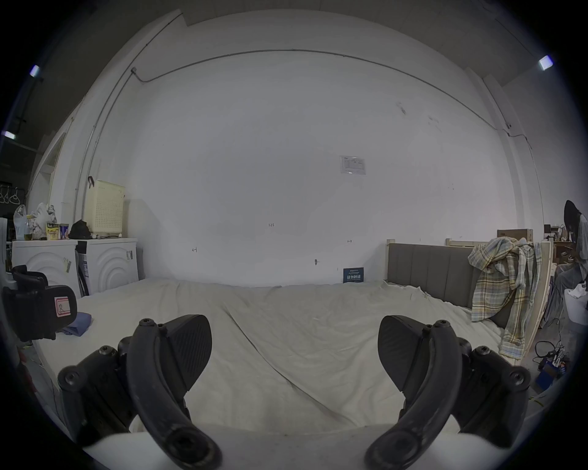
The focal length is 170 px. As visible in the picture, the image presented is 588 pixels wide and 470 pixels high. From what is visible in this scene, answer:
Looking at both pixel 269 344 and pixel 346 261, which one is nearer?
pixel 269 344

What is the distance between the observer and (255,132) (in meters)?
1.316

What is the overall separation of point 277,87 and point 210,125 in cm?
76.2

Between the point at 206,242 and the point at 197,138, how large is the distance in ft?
3.204

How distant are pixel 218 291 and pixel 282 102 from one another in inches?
66.05

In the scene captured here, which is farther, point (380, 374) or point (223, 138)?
point (223, 138)

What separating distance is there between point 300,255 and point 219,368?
1012 mm

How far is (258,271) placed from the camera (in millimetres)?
1296

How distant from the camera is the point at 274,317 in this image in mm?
716

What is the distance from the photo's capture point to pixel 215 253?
1288 millimetres

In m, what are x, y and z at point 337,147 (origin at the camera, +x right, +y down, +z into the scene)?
(0.377, -0.758, 1.344)

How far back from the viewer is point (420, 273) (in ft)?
2.725

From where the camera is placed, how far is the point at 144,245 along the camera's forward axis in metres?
1.258

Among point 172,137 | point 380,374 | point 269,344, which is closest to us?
point 380,374

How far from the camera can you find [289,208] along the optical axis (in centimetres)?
131.8

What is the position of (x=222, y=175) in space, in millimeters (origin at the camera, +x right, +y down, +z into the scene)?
(-591, -490, 1304)

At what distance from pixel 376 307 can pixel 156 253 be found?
1.749 metres

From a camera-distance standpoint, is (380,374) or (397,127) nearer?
(380,374)

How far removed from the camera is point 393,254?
1.179m

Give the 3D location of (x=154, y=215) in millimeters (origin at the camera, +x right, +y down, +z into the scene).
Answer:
(-1287, -182, 1271)

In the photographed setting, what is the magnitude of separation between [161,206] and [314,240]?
4.587 ft

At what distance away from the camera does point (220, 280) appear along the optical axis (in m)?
1.282

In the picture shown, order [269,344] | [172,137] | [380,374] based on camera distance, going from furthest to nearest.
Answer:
[172,137] → [269,344] → [380,374]
